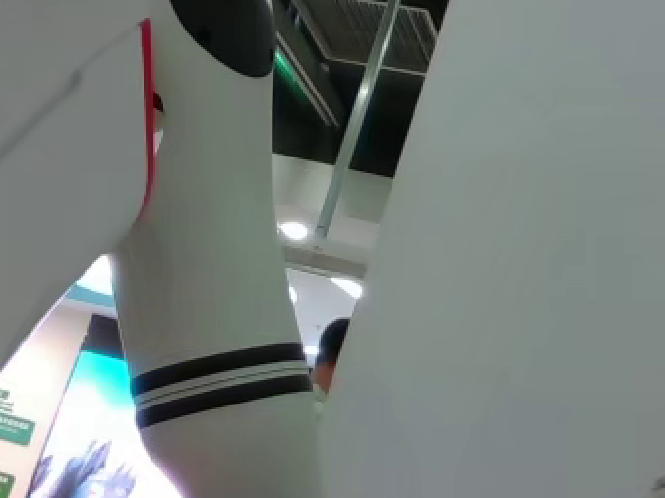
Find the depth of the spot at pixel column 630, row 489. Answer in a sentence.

Relative to the camera, the spot at pixel column 630, row 489 sits at a depth of 76.9 centimetres.

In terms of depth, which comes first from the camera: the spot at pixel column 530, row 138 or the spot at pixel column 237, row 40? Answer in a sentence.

Of the spot at pixel column 530, row 138 and the spot at pixel column 237, row 40, the lower depth value goes to the spot at pixel column 237, row 40.

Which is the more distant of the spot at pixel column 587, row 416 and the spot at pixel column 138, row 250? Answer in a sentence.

Comparing the spot at pixel column 587, row 416 with the spot at pixel column 138, row 250, the object at greater depth is the spot at pixel column 587, row 416.

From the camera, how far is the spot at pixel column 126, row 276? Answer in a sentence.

Looking through the camera, the spot at pixel column 126, row 276 is about 46.4 centimetres away.

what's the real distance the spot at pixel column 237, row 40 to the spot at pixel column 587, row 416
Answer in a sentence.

The segment joining the spot at pixel column 237, row 40 and the spot at pixel column 587, row 416 has a length of 44.1 centimetres.

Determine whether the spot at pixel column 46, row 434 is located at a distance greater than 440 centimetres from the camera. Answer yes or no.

Yes.

